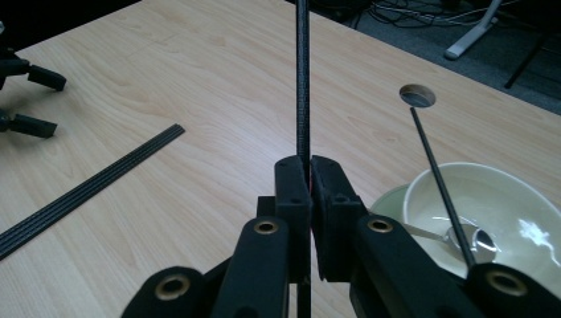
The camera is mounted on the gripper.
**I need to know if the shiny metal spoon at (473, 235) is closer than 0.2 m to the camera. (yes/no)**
No

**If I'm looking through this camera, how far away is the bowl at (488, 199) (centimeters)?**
Approx. 25.3 cm

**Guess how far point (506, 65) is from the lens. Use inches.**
Approx. 57.5 in

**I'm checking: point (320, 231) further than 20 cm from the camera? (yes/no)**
No

